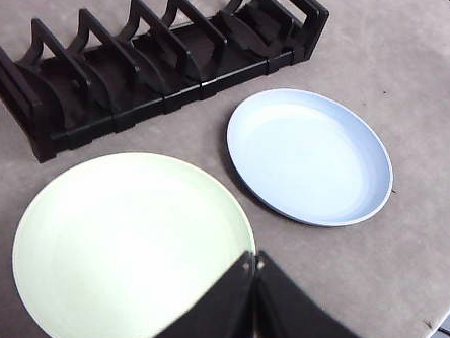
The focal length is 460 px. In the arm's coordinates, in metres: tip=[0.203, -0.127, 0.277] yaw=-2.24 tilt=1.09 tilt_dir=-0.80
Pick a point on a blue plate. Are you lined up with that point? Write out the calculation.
Blue plate: at (305, 154)
Where the gripper would land if lowered straight down: below the picture
Offset right in the picture ≈ 0.128 m
Offset up in the picture ≈ 0.309 m
Picture right, in the arm's axes = (cos(yaw), sin(yaw)) = (cos(-2.24), sin(-2.24)) = (-0.620, -0.784)
Picture up, in the arm's axes = (-sin(yaw), cos(yaw)) = (0.784, -0.620)
Move = offset right × picture right + offset up × picture up = 0.128 × (-0.620, -0.784) + 0.309 × (0.784, -0.620) = (0.163, -0.292) m
Goal = tip + move = (0.203, -0.127) + (0.163, -0.292) = (0.366, -0.419) m
Distance to move = √(0.163² + (-0.292)²) = 0.334 m
Lined up (within 0.02 m)? 0.334 ≥ 0.02, so no
